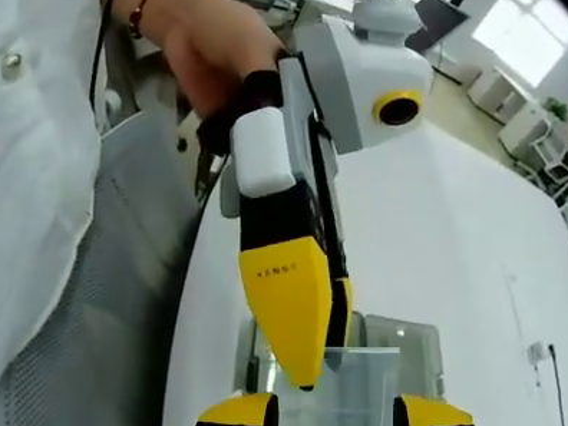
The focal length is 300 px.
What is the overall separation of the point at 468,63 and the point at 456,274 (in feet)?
16.687

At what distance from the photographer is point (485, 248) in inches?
20.55

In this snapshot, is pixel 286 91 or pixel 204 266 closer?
pixel 286 91

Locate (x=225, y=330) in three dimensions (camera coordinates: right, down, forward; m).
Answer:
(-0.066, 0.124, 0.308)

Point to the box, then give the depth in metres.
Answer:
(357, 413), 0.112 metres

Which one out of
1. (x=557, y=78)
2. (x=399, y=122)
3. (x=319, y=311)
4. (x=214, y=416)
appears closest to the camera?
(x=214, y=416)

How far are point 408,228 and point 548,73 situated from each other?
5792mm

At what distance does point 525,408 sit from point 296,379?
0.514m

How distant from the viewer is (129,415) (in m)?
0.211

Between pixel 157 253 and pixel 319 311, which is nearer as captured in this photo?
pixel 319 311

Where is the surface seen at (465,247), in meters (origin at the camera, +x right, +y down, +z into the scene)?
(0.345, 0.057, 0.504)

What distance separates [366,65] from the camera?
12.9 cm

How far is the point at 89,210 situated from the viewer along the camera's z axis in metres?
0.203

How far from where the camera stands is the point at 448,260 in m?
0.468

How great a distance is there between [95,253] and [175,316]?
0.428 feet

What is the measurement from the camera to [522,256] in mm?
559

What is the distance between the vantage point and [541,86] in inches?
141.99

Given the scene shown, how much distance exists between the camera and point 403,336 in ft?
1.062
